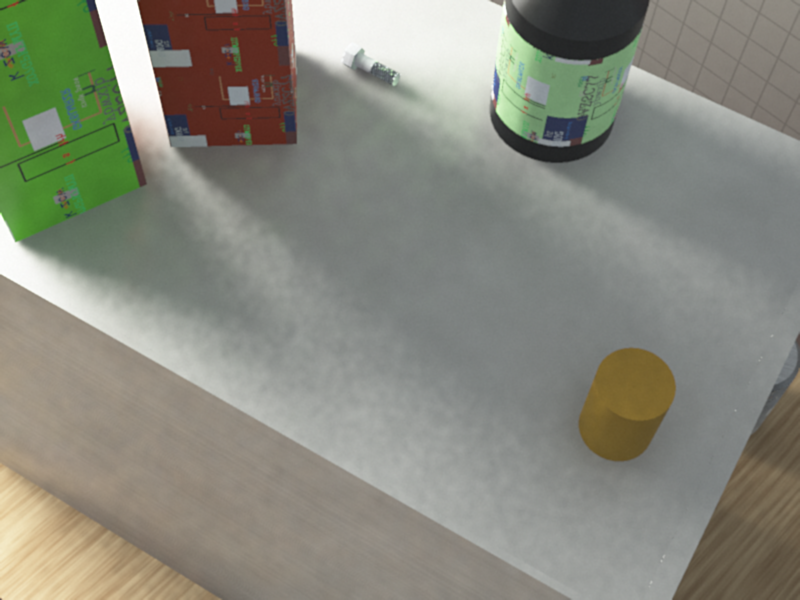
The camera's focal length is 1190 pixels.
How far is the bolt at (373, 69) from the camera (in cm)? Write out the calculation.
Physical size ≈ 3.4 cm
Endpoints: (345, 50), (395, 84)
Size in pixels = √((395 − 345)² + (84 − 50)²) = 60 px
Distance from the camera = focal length × physical size / size in pixels = 1190 × 3.4 / 60 = 67.4 cm
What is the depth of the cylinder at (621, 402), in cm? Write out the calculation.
Physical size ≈ 3.4 cm
Endpoints: (590, 387), (661, 422)
Size in pixels = √((661 − 590)² + (422 − 387)²) = 79 px
Distance from the camera = focal length × physical size / size in pixels = 1190 × 3.4 / 79 = 51.2 cm
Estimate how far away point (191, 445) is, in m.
0.66
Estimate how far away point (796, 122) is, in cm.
119.9
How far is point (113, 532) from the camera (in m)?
1.00
